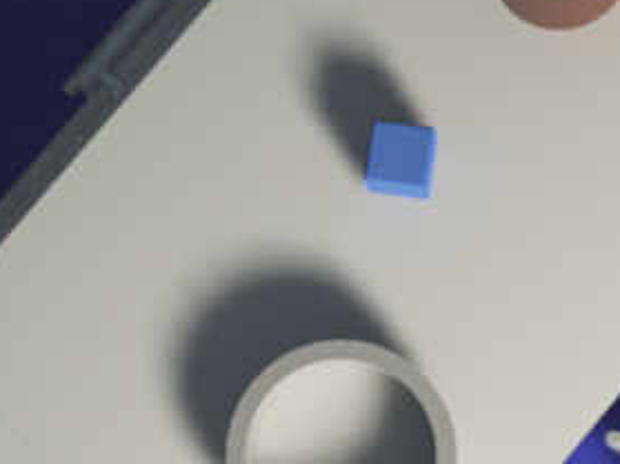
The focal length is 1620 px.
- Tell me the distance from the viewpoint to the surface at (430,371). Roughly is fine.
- The depth is 665 mm.
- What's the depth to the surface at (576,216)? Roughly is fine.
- About 669 mm.
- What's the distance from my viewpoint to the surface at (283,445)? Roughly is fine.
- 667 mm, roughly.
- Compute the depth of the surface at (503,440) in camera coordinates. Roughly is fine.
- 657 mm from the camera.
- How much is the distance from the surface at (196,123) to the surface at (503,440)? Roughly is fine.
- Best guess: 187 mm.
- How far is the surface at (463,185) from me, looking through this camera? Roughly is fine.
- 676 mm, roughly.
